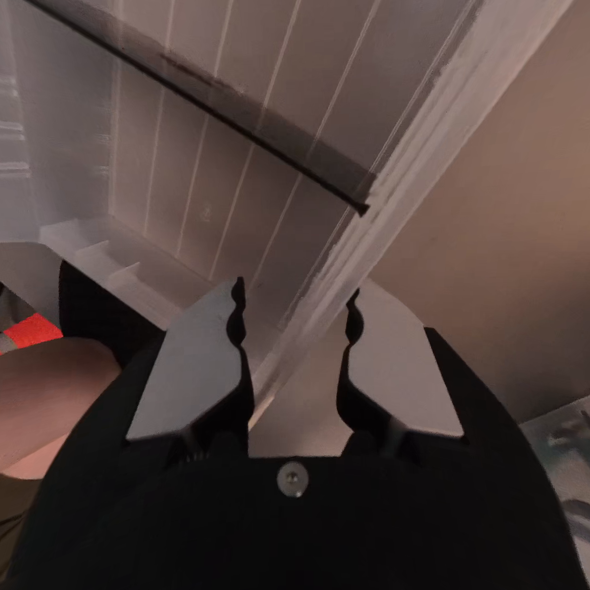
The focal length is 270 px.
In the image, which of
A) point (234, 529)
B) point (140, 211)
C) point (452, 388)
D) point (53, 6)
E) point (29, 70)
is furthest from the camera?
point (140, 211)

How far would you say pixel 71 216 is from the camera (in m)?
0.208

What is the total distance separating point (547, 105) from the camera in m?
0.107

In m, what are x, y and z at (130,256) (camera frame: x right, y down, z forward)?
(-0.132, -0.031, 0.215)

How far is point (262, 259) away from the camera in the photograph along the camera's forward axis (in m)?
0.193

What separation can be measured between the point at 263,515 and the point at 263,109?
0.175 m

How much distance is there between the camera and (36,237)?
0.197 meters

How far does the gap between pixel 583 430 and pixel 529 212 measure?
0.124 metres

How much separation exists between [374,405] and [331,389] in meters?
0.165

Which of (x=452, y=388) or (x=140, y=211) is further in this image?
(x=140, y=211)

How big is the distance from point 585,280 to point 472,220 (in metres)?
0.059

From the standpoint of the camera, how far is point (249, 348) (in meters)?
0.238

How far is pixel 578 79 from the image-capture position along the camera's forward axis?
101 millimetres

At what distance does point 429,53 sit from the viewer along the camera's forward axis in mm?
114

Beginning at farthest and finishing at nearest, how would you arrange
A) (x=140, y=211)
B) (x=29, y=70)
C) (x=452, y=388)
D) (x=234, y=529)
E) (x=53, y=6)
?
(x=140, y=211)
(x=29, y=70)
(x=53, y=6)
(x=452, y=388)
(x=234, y=529)

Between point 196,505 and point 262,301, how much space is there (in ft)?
0.547

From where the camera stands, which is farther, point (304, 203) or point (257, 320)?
point (257, 320)

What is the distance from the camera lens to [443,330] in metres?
0.165

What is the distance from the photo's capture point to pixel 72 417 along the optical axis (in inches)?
9.57

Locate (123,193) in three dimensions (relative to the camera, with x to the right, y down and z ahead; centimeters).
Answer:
(-13.8, -8.2, 21.5)

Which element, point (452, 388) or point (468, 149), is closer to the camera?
point (452, 388)

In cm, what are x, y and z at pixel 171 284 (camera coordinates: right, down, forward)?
(-9.8, -0.9, 21.3)

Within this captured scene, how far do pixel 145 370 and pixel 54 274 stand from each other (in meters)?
0.335
